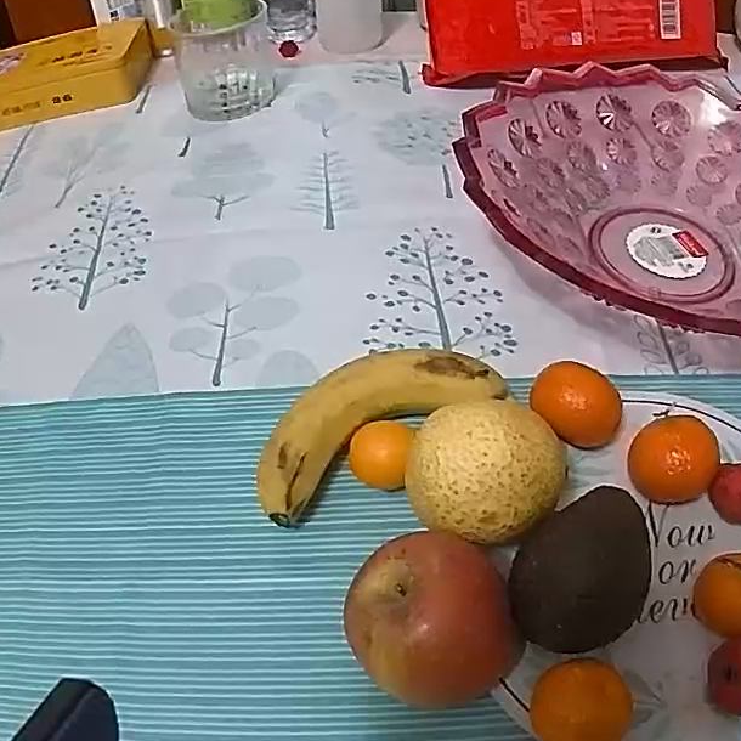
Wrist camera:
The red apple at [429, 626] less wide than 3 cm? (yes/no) no
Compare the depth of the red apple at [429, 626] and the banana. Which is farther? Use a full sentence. Between the red apple at [429, 626] and the banana, the one lying at greater depth is the banana.
